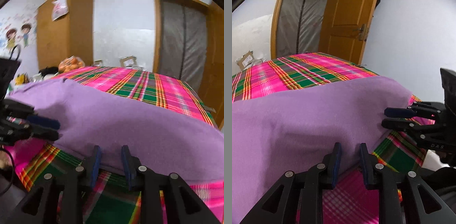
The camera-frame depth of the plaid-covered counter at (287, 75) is 288mm.
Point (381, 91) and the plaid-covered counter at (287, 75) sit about 284mm from each other.
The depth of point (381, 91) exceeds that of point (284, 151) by 139mm.
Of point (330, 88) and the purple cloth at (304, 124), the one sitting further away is point (330, 88).
